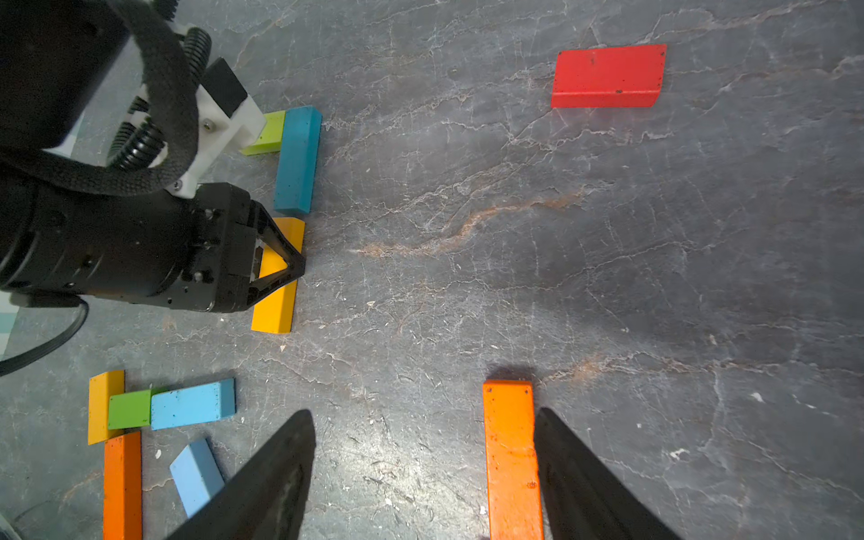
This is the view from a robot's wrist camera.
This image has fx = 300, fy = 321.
end effector centering move for the red block @ (607, 74):
11.3 centimetres to the right, 10.2 centimetres up
the orange block @ (510, 459) alignment move from the tool axis:
4.9 centimetres to the right, 8.6 centimetres down
